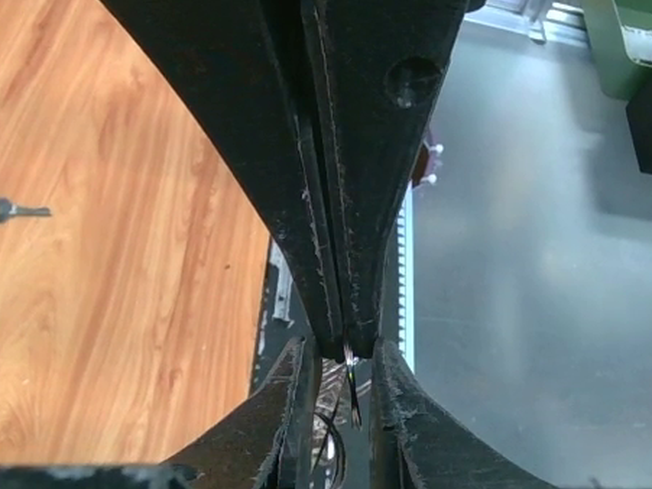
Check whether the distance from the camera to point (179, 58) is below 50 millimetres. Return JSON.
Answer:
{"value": false}
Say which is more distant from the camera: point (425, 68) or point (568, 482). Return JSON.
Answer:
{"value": "point (568, 482)"}
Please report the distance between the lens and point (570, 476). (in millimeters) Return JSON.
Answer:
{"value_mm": 489}
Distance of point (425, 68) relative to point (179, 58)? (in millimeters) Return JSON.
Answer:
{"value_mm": 34}
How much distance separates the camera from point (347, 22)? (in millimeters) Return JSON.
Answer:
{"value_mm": 81}
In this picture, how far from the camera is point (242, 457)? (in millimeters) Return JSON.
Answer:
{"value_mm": 79}
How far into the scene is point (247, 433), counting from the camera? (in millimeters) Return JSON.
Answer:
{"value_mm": 88}
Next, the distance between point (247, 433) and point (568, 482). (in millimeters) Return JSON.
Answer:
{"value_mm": 478}
